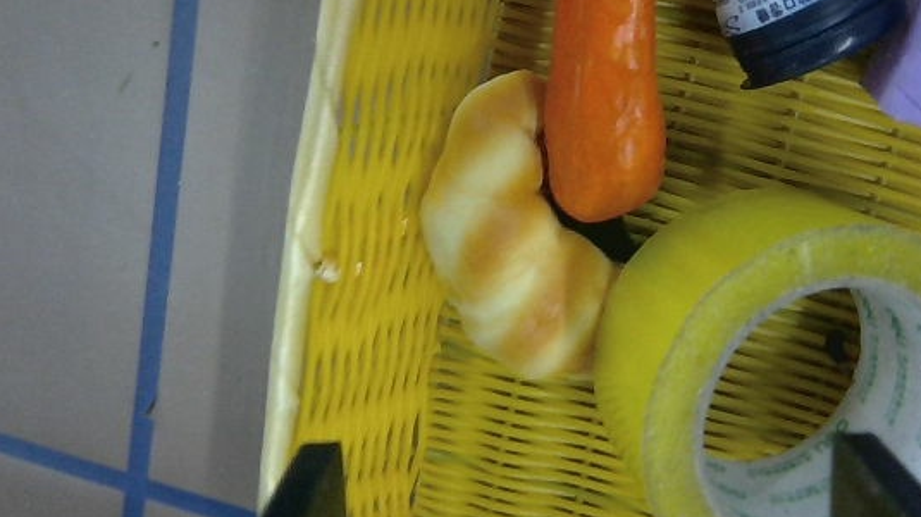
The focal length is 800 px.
1. Looking at the wrist camera feed, what's the up/down separation between the tape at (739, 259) and the gripper's pointing line, in cm? Number only. Count down as positive.
-2.8
2. Check whether the tape lies right of the TCP. Answer yes or no.
Yes.
3. How far ahead along the tool axis is the tape from the TCP, in cm? Number only.
5.1
